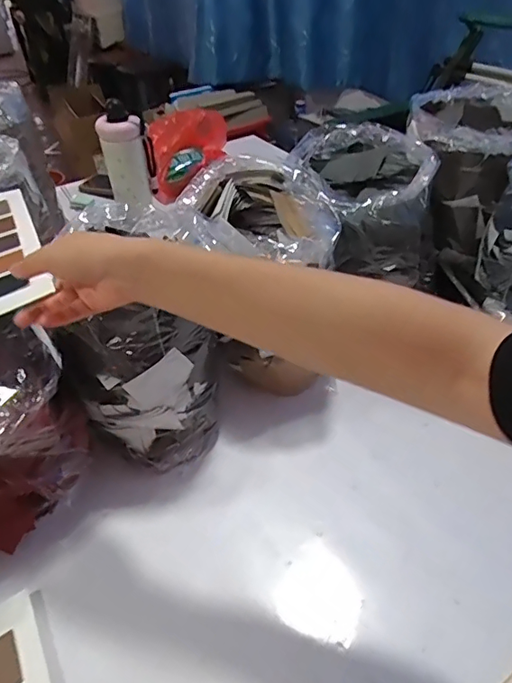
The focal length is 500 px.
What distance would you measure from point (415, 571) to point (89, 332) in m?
0.391

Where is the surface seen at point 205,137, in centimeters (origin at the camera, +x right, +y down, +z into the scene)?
(-11.6, -47.5, 117.0)

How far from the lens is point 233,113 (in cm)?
224.1

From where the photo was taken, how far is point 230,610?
0.460m

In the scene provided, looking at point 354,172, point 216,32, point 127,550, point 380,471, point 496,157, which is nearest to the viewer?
point 127,550

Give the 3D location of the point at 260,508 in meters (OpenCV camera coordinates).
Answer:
(0.004, 0.179, 0.539)

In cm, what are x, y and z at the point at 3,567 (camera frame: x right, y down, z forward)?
(-25.4, 22.7, 50.5)

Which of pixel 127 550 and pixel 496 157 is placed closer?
pixel 127 550

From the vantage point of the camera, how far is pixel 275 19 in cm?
242.6

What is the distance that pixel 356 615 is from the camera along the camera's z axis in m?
0.455

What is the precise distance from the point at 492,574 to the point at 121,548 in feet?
1.188

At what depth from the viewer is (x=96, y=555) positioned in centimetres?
50.6

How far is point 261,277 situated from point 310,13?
2.548m

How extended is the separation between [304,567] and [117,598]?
0.180 m

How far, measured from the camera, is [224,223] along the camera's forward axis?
0.592m

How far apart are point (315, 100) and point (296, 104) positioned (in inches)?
3.90

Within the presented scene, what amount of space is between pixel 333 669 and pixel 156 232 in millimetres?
483

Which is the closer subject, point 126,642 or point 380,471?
point 126,642

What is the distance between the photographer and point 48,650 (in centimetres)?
44.1

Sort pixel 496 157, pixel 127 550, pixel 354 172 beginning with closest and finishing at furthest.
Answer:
pixel 127 550
pixel 496 157
pixel 354 172

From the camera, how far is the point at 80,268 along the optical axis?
0.372 m

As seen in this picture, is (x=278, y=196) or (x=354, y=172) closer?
(x=278, y=196)

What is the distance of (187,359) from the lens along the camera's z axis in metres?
0.526
